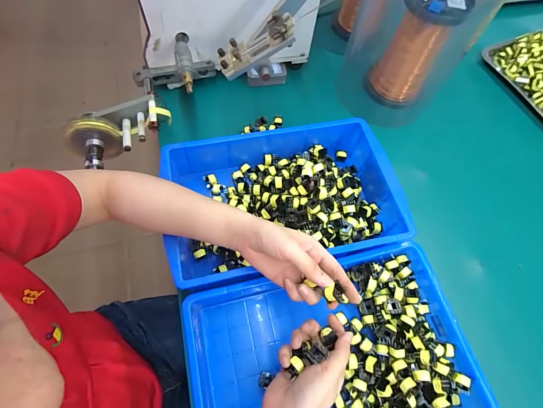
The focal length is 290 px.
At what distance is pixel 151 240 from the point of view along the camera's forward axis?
4.038 ft

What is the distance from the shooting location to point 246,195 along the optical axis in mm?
523

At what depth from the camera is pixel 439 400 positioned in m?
0.366

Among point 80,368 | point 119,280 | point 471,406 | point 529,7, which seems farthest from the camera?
point 119,280

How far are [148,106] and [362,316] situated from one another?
517 millimetres

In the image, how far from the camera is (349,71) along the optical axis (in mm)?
662

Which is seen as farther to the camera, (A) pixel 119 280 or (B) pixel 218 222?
(A) pixel 119 280

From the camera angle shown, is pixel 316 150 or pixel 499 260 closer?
pixel 316 150

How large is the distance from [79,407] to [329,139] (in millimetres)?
521

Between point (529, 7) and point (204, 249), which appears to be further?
point (529, 7)

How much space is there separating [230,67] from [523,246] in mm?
708

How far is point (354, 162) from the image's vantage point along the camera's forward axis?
0.566m

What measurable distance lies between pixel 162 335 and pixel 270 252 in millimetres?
346

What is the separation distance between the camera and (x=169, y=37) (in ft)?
1.743

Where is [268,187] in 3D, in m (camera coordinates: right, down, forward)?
(-0.005, -0.028, 0.495)

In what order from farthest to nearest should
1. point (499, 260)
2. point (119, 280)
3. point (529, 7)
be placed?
point (119, 280), point (529, 7), point (499, 260)

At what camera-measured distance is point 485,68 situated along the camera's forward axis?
72.0cm

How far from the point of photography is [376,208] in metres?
0.492

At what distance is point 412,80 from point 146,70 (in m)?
0.541

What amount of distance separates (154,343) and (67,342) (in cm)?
24.7

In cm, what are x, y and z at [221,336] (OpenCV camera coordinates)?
(-7.4, 19.7, 43.0)

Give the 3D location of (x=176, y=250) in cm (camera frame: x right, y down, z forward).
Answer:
(-12.8, 6.3, 39.2)

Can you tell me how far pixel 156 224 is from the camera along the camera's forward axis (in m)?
0.374
